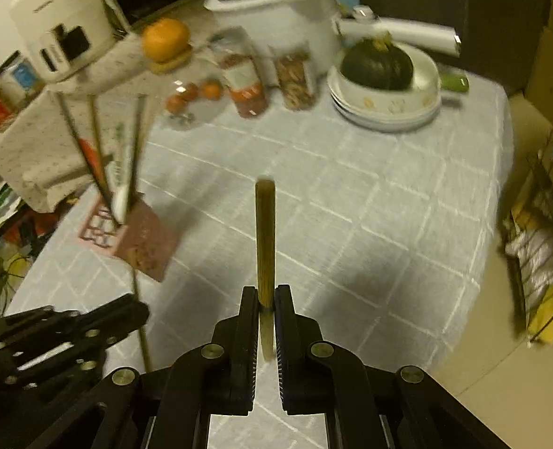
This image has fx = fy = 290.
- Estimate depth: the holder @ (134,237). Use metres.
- It's roughly 0.33 metres from the lens.
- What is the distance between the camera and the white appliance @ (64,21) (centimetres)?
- Somewhere near 46 centimetres.
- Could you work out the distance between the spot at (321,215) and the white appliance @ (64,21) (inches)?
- They're about 32 inches apart.
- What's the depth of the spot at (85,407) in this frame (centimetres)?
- Close to 5 centimetres.
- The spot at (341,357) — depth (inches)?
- Looks like 3 inches.
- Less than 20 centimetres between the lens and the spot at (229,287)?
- No
